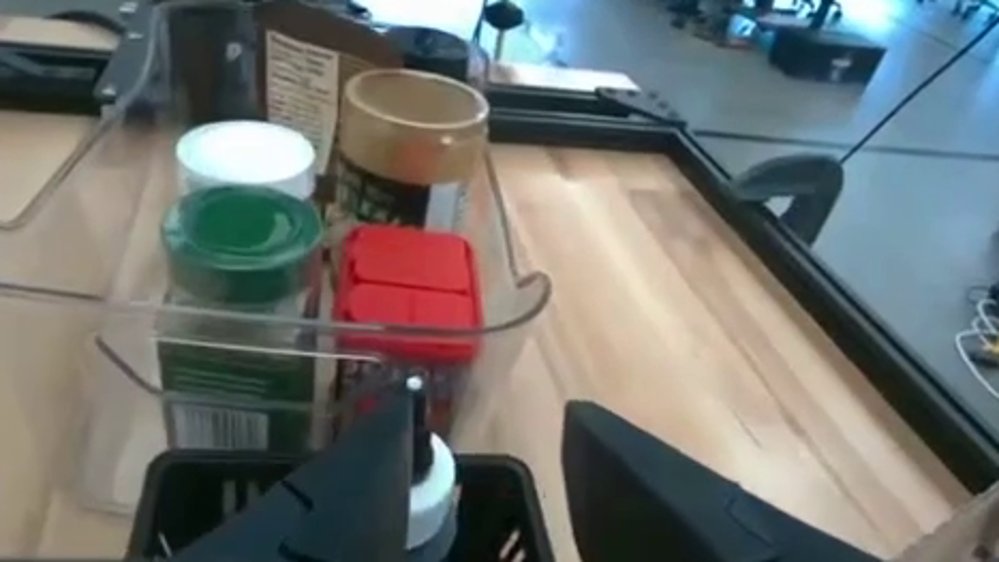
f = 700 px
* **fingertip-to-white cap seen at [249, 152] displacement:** Left 72 mm, up 22 mm and forward 137 mm
